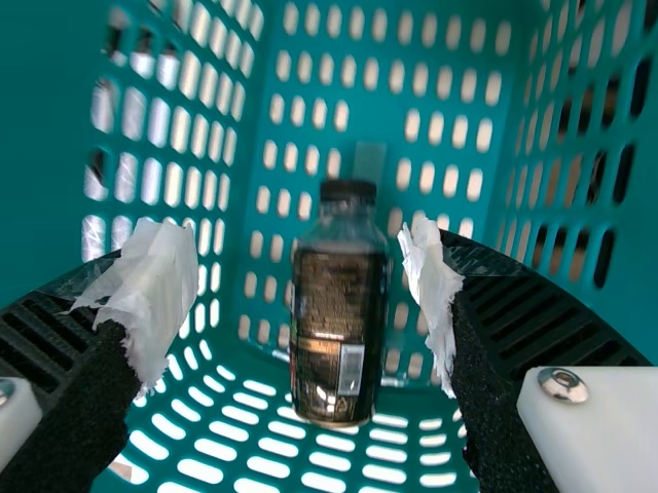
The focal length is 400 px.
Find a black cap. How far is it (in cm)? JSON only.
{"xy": [332, 189], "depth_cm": 26.7}
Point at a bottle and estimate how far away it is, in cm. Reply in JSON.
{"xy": [341, 257], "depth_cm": 25.2}
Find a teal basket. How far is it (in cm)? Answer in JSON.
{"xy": [512, 110], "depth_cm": 28.9}
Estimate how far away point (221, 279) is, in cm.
32.1
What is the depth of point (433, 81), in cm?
30.2
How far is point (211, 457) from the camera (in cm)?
23.7
